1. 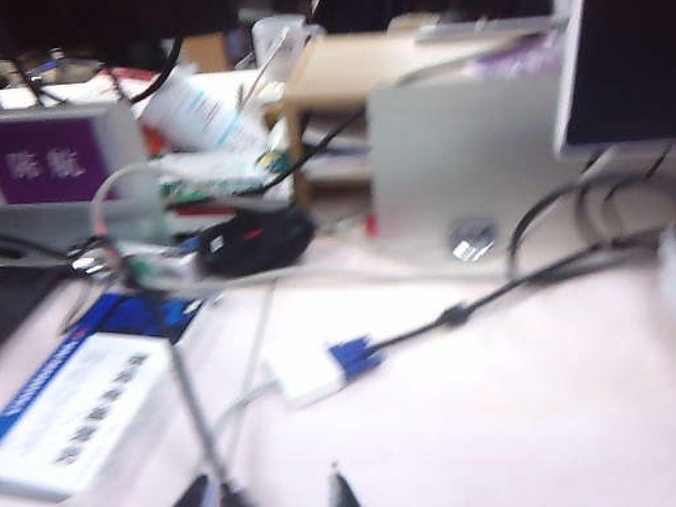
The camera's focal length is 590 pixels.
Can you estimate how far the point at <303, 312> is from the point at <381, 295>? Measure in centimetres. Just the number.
7.0
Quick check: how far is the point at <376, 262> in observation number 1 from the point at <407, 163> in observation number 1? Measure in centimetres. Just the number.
9.9
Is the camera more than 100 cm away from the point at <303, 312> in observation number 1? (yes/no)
no
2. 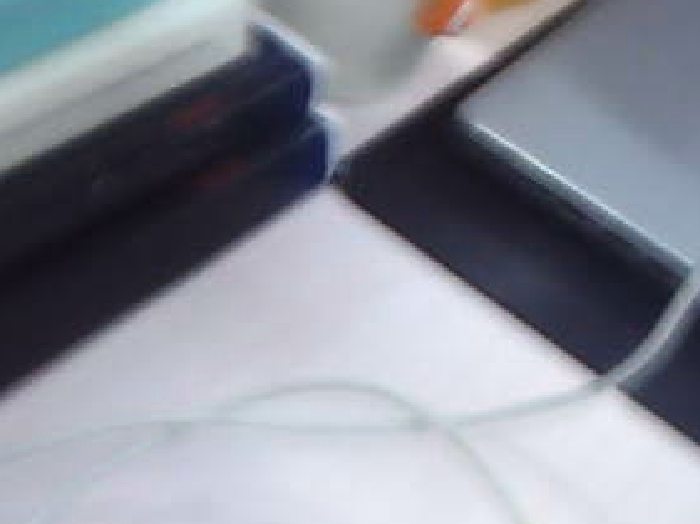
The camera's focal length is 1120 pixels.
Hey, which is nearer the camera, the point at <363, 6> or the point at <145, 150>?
point at <145, 150>
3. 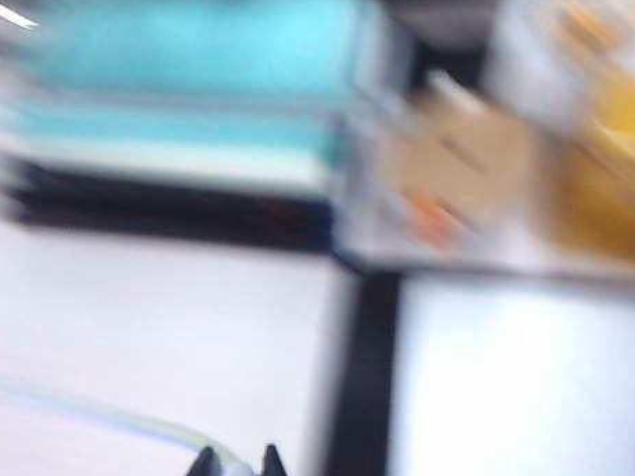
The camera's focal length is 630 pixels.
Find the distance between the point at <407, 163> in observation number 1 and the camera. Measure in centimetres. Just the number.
52.4
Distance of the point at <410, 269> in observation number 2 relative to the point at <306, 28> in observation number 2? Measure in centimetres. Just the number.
10.5
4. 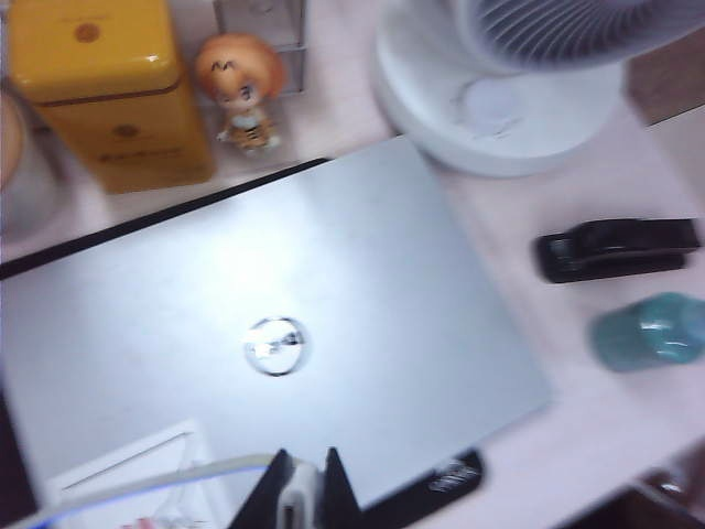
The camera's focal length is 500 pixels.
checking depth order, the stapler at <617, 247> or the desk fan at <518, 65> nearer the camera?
desk fan
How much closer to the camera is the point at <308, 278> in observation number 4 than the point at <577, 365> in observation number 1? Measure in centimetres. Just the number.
7.1
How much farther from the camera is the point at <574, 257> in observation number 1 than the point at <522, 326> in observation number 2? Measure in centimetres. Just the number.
9.2
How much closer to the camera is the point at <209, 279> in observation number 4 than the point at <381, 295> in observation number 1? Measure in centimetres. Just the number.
16.9
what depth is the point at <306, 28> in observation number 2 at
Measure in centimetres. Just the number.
45.7
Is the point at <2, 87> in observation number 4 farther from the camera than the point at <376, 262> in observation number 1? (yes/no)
no
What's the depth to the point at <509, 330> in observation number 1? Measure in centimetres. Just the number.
46.7
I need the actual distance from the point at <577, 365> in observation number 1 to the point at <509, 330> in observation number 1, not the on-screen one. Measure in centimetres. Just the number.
5.7
